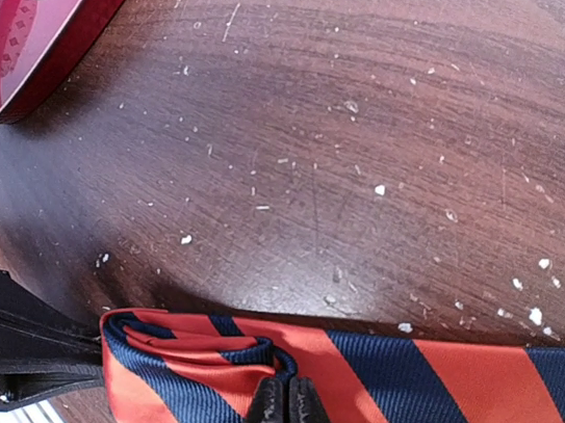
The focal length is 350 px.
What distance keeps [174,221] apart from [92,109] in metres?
0.085

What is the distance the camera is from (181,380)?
9.8 cm

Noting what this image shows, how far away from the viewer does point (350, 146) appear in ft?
0.351

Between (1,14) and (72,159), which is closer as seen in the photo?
(72,159)

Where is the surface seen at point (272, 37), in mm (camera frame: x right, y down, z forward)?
(-4, -64, 120)

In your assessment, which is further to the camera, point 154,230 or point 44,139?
point 44,139

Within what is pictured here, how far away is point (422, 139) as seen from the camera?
0.098 meters

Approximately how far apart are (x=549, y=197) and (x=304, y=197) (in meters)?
0.076

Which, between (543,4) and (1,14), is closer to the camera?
(543,4)

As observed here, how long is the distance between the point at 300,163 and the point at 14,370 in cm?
12.4

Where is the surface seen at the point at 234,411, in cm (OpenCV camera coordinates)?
(-1.4, 6.1, 9.5)

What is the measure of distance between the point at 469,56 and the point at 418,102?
0.077ft

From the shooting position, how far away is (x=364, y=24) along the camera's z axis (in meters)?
0.106

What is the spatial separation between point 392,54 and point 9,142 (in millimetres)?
258

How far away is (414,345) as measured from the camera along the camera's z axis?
0.089 metres

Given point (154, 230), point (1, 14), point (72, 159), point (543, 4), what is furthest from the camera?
point (1, 14)

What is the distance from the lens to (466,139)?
9.3cm

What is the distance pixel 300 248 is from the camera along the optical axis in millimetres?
112

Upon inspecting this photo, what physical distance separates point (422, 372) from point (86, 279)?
0.152 meters

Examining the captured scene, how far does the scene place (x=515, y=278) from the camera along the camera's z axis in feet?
0.278

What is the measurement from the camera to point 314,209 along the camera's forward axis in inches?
4.35

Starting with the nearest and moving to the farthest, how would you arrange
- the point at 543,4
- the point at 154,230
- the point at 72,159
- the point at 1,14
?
the point at 543,4 < the point at 154,230 < the point at 72,159 < the point at 1,14

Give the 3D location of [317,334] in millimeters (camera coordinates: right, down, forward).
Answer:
(11, 37, 101)
